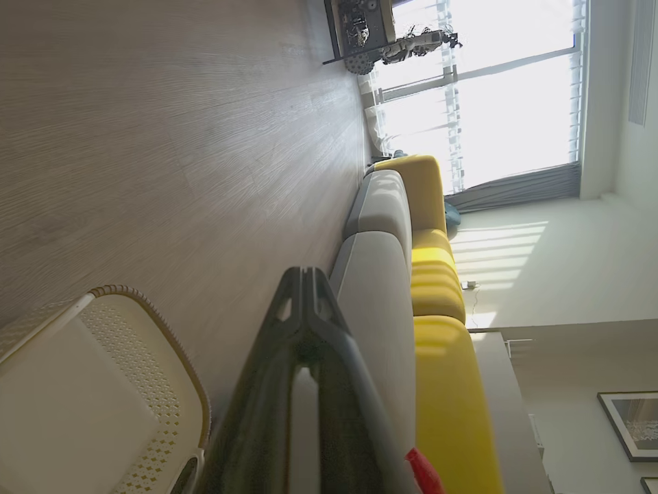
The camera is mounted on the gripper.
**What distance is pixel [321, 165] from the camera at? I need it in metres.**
1.842 metres.

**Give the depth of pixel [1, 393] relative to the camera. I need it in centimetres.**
32.5 centimetres.

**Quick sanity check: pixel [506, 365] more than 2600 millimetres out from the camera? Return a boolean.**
False

